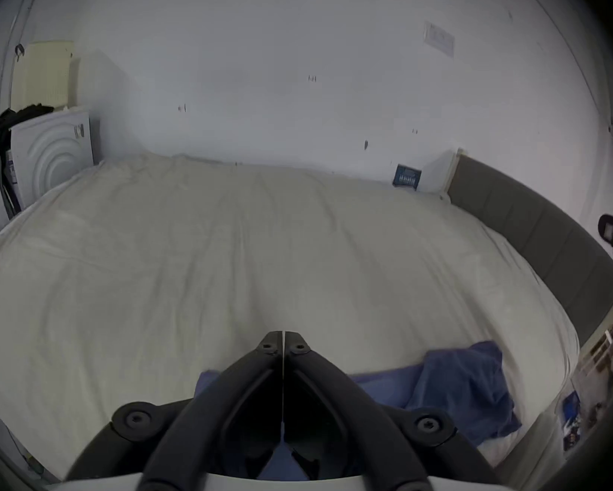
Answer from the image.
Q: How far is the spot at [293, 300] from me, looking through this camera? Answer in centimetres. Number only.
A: 31.6
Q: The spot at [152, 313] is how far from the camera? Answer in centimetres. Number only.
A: 23.2
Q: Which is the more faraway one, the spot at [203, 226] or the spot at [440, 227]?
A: spot at [440, 227]
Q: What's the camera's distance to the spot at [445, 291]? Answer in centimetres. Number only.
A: 40.5
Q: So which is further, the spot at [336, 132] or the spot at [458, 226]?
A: spot at [336, 132]
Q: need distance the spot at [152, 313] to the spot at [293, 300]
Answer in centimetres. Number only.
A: 20.8
